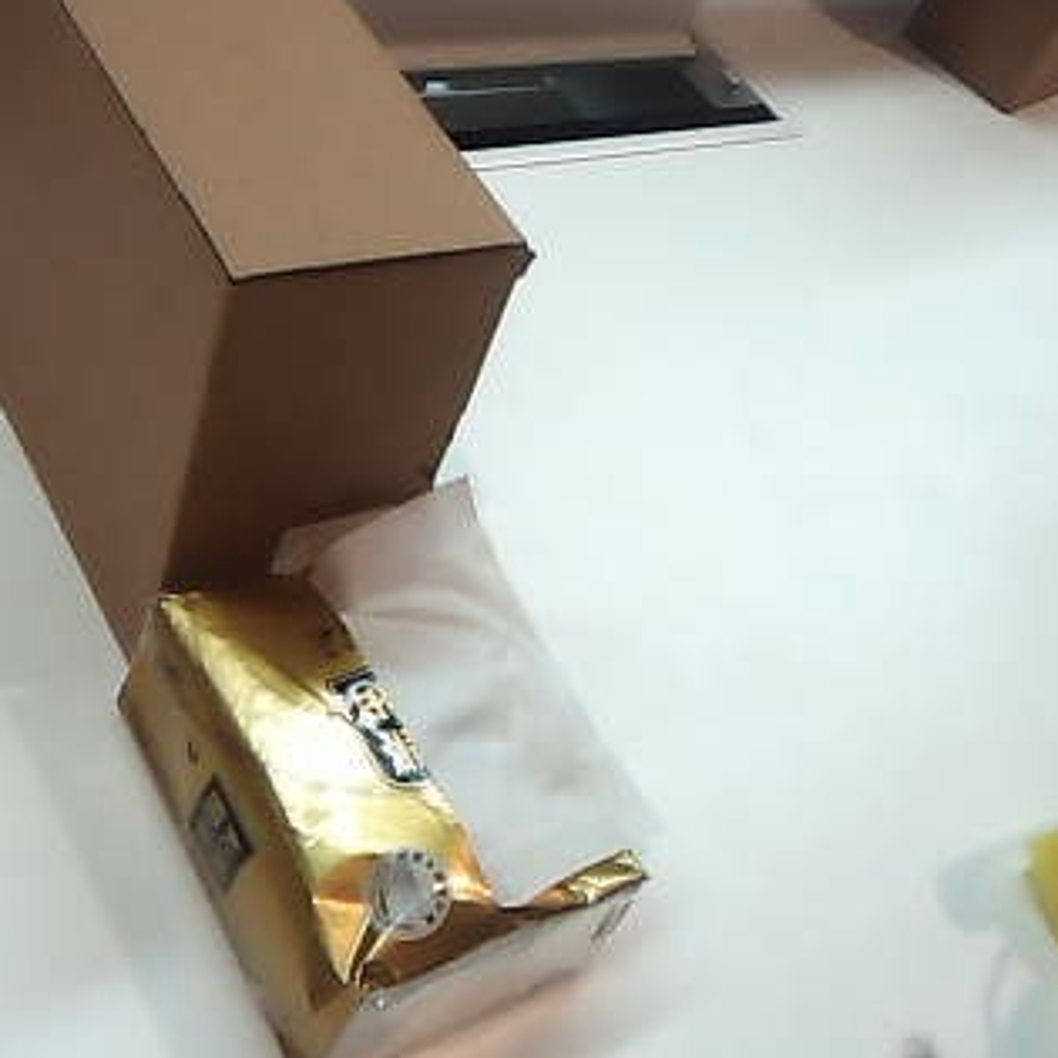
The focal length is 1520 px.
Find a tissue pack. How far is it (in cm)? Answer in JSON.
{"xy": [371, 935], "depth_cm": 39.3}
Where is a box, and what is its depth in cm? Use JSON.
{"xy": [223, 263], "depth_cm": 37.0}
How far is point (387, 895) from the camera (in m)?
0.398
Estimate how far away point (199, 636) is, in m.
0.437
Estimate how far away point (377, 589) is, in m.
0.460
